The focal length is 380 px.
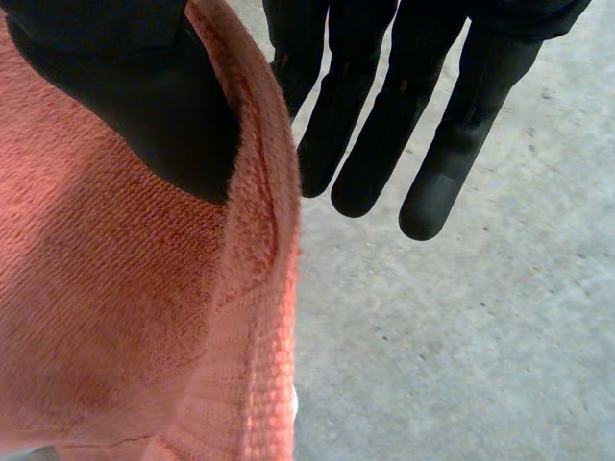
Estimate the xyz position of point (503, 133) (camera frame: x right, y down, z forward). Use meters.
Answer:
(0.313, -0.149, 0.593)

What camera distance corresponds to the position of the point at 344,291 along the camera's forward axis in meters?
0.699

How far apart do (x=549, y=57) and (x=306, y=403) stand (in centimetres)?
73.7

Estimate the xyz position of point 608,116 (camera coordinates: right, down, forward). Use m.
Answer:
(0.453, -0.165, 0.557)

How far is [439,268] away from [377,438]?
36.7cm

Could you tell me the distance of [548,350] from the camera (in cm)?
63.6

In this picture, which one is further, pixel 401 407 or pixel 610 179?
pixel 401 407

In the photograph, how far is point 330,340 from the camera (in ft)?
2.371

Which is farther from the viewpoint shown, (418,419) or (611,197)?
(418,419)

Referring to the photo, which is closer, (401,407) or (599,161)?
(599,161)

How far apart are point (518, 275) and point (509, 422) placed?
0.275 meters

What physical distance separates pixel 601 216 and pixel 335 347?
1.610ft

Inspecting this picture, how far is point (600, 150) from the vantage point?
1.860 feet

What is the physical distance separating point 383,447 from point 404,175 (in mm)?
530

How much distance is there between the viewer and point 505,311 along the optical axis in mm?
640

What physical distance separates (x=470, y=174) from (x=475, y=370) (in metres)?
0.348

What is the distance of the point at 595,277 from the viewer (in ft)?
1.966

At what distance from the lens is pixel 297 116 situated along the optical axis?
65.7 cm

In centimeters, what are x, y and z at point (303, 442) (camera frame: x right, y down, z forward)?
(-0.2, 44.5, 77.9)

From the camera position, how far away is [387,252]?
667 mm

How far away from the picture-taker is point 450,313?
0.663 m
